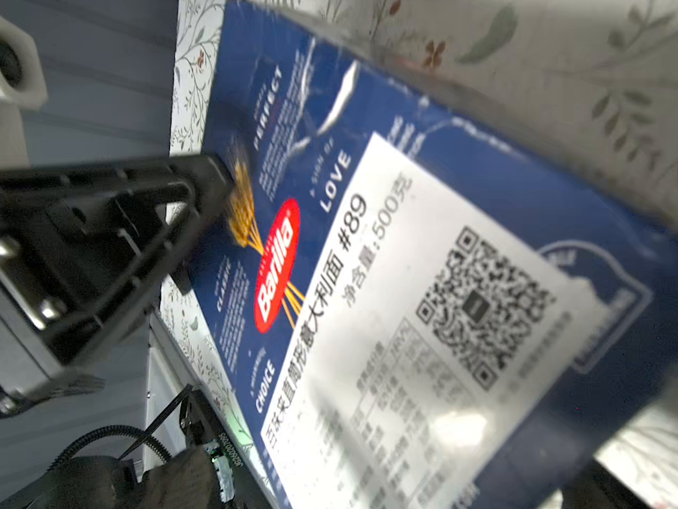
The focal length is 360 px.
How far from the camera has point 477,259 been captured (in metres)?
0.072

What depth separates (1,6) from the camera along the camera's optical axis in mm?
414

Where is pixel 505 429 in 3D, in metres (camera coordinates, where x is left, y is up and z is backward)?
(-0.034, -0.033, -0.069)

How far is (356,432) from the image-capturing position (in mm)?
100

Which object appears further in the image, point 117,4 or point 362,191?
point 117,4

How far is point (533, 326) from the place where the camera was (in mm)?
64

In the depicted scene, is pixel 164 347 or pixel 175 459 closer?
pixel 175 459

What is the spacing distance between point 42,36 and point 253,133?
450 millimetres

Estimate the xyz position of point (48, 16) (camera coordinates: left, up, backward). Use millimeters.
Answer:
(306, 238, -435)

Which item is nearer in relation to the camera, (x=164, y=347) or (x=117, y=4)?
(x=117, y=4)

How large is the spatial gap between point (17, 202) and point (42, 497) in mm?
256

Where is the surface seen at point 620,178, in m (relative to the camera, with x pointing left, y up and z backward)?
(-0.091, 0.023, -0.106)

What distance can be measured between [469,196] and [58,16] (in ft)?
1.778

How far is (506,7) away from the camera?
0.136 meters

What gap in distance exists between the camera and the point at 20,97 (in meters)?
0.180

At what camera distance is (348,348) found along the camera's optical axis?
10.2 centimetres

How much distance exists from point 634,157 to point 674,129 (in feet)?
0.038

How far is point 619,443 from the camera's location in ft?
0.347

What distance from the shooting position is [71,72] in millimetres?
459

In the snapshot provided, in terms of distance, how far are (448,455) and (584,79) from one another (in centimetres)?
12.0

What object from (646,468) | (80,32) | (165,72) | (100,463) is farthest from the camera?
(165,72)

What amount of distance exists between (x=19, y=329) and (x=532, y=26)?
0.639ft

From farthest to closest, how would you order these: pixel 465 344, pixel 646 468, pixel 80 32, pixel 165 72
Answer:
pixel 165 72 > pixel 80 32 > pixel 646 468 > pixel 465 344
